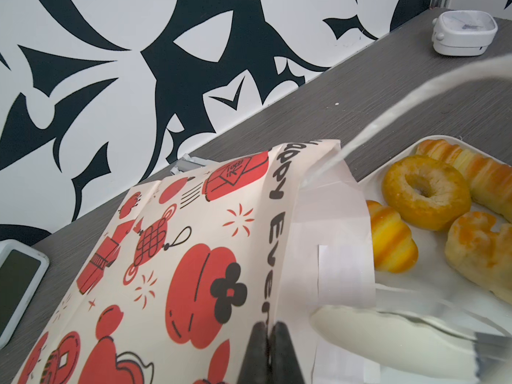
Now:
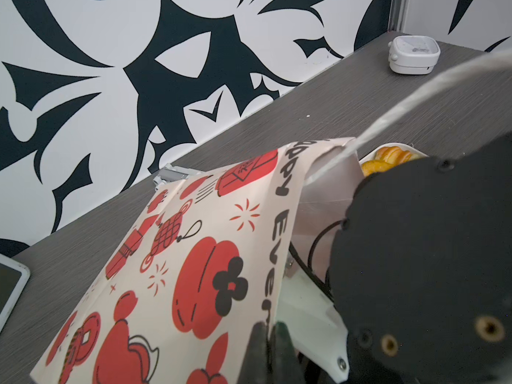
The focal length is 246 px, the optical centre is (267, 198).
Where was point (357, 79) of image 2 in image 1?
[394, 63]
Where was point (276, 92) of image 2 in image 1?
[302, 78]
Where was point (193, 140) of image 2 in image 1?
[212, 130]
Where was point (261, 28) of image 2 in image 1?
[288, 6]
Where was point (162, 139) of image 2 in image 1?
[181, 128]
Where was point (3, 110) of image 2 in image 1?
[21, 95]
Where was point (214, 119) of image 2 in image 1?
[234, 107]
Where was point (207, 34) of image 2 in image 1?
[229, 13]
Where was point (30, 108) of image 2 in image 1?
[48, 94]
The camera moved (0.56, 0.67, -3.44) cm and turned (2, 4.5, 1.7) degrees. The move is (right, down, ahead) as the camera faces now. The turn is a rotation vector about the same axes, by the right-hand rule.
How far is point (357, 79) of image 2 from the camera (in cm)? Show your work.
In image 1: (394, 63)
Lens distortion: small, but non-square pixels can throw off triangulation
Depth ≈ 56.9 cm
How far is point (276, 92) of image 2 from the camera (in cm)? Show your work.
In image 1: (302, 78)
Lens distortion: small, but non-square pixels can throw off triangulation
Depth ≈ 61.9 cm
